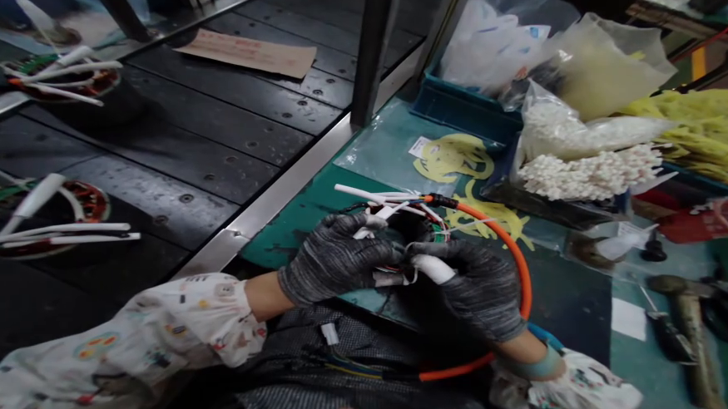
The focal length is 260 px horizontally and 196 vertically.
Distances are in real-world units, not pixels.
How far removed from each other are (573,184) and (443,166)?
188 millimetres

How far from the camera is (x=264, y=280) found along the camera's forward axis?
0.269m

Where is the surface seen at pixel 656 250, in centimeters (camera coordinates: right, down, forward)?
(47.6, 10.1, 42.1)

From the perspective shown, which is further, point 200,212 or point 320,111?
point 320,111

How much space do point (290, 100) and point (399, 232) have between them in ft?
1.237

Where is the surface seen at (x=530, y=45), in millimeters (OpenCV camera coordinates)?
(239, -301, 407)

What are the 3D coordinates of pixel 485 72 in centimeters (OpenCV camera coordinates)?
(18.1, -26.0, 41.8)

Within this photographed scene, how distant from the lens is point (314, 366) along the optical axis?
348 mm

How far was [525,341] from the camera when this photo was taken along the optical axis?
219 mm

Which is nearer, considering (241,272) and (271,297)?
(271,297)

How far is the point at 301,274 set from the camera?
256 millimetres

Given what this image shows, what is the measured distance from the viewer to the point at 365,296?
318mm

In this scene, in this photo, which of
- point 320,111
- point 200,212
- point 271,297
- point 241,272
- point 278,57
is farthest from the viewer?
point 278,57

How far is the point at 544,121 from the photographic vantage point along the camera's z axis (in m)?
0.324

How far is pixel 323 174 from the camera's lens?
411mm

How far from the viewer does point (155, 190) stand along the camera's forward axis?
14.65 inches

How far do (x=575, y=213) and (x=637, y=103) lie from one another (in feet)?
0.794

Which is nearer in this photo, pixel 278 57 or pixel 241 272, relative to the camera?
pixel 241 272

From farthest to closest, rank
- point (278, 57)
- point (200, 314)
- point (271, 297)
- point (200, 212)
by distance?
point (278, 57), point (200, 212), point (271, 297), point (200, 314)

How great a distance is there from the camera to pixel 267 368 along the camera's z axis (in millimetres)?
337

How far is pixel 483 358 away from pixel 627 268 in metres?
0.315

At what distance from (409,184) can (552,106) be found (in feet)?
0.693

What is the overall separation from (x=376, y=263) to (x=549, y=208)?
344 millimetres
